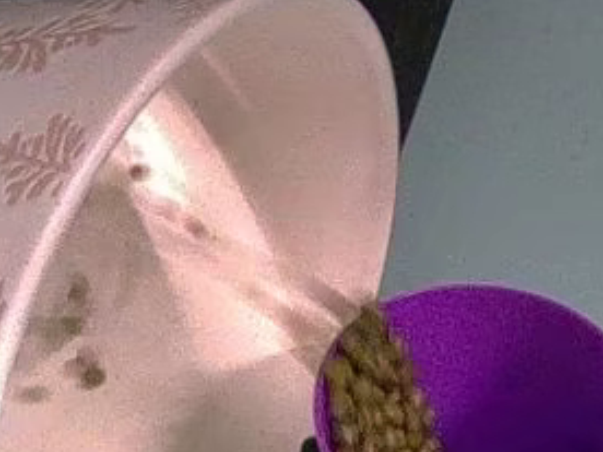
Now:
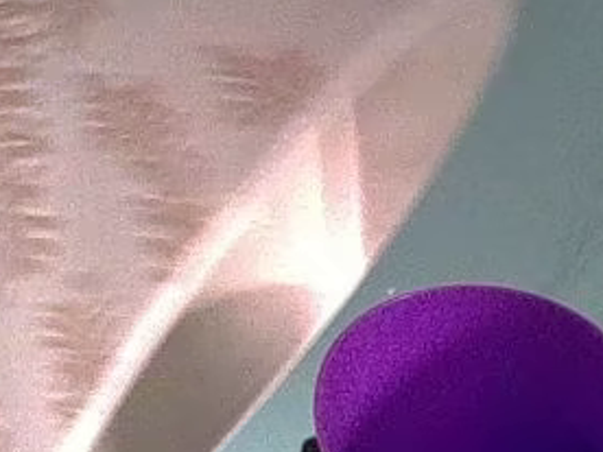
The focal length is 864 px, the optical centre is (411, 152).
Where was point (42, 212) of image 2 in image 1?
out of view
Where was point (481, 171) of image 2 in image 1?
[561, 192]
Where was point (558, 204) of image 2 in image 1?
out of view
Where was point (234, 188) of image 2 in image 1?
[15, 263]
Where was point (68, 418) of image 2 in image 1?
out of view
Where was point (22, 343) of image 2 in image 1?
out of view
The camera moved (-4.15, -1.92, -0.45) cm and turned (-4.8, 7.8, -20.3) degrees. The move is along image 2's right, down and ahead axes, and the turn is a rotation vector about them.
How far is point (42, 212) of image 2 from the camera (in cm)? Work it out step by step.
Same point in image 1: out of view, so can't triangulate
Depth ≈ 10.9 cm
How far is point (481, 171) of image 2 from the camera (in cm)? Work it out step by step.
Same point in image 1: (561, 192)
Lens distortion: small
Corrected for the turn = (561, 192) rotated by (4.8, -7.8, 20.3) degrees = (434, 149)
Disparity in x = 434 - 481 = -47 px
Pixels from centre = 434 - 411 = 23 px
Depth = (focal length · move right - pixels from centre · move ahead) / disparity = (864 · (-4.15) - 23 · (-0.45)) / (-47) = (-3585.6 - (-10.35)) / (-47) = -3575.25 / (-47) = 76.1 cm
